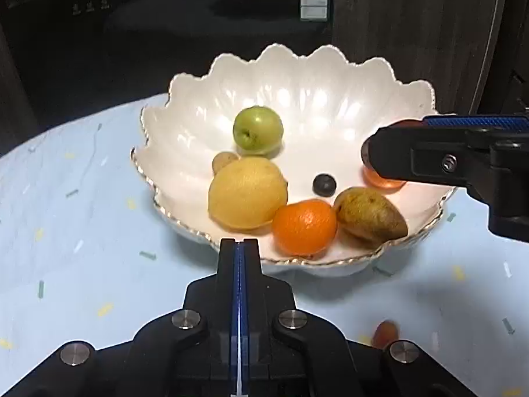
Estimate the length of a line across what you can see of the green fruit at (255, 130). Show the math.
True span ≈ 4.7 cm
Edge pixels: (233, 130), (283, 130)
Span in pixels = 283 - 233 = 50 px
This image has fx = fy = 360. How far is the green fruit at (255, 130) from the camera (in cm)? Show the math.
Depth = focal length · true span / span in pixels = 360 · 4.7 / 50 = 33.8 cm
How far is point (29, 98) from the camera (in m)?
0.638
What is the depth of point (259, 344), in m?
0.073
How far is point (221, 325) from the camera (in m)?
0.080
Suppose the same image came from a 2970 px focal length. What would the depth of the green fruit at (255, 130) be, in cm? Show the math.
Depth = focal length · true span / span in pixels = 2970 · 4.7 / 50 = 279.2 cm
